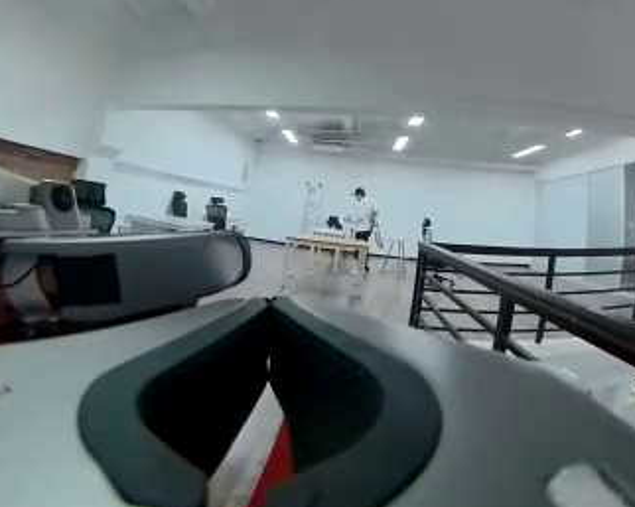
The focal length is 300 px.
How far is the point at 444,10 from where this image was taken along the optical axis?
206.2 cm

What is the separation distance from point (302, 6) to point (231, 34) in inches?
31.60

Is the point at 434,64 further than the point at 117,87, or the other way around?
the point at 117,87

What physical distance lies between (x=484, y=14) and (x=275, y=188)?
513.1cm

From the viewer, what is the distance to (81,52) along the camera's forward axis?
199.4cm

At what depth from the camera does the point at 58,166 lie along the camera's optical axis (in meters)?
2.376

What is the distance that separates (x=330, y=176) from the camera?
6.207 m

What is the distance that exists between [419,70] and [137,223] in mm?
4054

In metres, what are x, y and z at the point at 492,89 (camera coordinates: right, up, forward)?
(1.618, 1.320, 2.193)

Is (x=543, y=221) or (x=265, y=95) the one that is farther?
(x=543, y=221)

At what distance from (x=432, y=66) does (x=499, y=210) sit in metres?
4.884

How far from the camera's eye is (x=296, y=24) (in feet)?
7.363

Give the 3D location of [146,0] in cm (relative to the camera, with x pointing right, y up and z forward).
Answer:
(-187.5, 267.8, 207.8)

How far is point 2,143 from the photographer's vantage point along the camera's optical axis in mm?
1658

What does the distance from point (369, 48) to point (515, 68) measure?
4.561 feet

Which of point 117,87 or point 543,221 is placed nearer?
point 117,87

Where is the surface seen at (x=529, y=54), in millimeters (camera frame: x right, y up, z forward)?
(2078, 1642, 2062)

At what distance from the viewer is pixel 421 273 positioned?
2376mm

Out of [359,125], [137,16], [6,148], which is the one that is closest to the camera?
[6,148]

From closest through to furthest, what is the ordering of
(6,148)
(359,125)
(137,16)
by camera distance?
(6,148), (137,16), (359,125)

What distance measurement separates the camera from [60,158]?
2358mm

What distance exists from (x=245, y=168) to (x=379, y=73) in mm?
4872

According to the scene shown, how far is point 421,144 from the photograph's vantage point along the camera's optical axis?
5.662m
